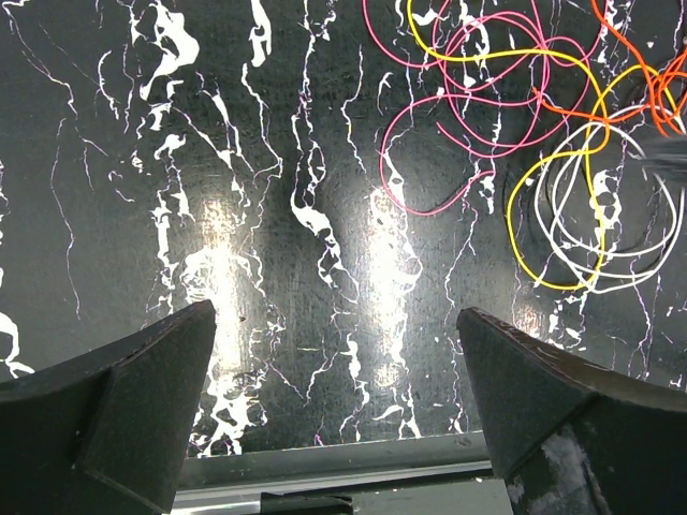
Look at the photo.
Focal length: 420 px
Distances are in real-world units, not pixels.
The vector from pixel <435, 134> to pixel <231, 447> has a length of 272 millimeters.
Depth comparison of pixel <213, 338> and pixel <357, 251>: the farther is pixel <357, 251>.
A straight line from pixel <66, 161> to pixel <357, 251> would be 198 millimeters long.
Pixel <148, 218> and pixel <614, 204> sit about 334 millimeters from each other.
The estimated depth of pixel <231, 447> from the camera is 312 millimeters.
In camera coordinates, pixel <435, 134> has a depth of 287 millimeters.
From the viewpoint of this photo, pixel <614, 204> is 310 millimeters away.
